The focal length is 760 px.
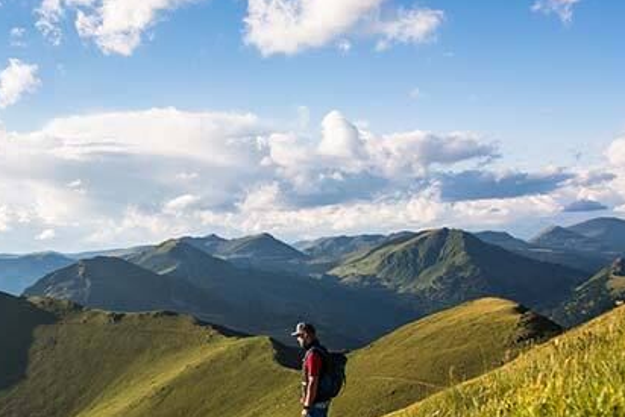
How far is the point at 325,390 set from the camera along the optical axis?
18.8 m

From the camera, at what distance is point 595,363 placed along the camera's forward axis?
635 centimetres

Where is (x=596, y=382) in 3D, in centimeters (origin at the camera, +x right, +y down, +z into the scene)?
(186, 119, 542)

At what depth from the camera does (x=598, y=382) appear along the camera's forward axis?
541 cm

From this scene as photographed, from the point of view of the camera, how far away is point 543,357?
10.0 m

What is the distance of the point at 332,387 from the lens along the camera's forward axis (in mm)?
18812

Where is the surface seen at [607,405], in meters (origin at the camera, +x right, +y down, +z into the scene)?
(1.77, 1.22, 4.95)

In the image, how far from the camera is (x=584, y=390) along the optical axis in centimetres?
537

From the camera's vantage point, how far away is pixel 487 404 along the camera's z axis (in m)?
7.11

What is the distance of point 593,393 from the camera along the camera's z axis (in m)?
5.26

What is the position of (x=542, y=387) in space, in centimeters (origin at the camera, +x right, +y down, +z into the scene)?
(172, 139, 613)

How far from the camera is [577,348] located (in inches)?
368
